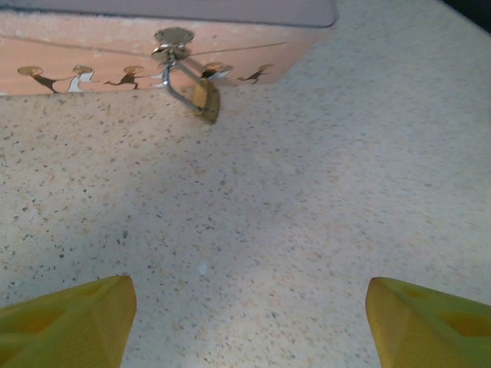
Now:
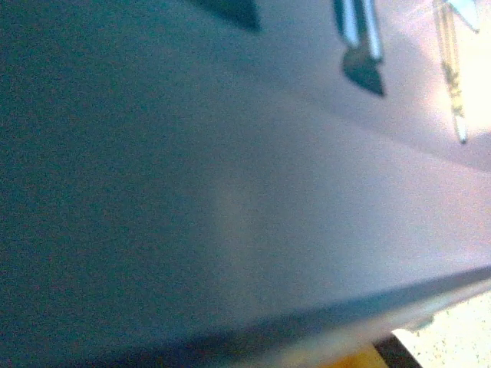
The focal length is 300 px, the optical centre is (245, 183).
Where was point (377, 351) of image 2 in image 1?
on the gripper
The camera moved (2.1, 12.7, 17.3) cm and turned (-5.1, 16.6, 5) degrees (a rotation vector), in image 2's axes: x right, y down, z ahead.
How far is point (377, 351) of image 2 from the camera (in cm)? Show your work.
In image 1: it moves with the camera, so can't triangulate
Estimated depth ≈ 5.4 cm
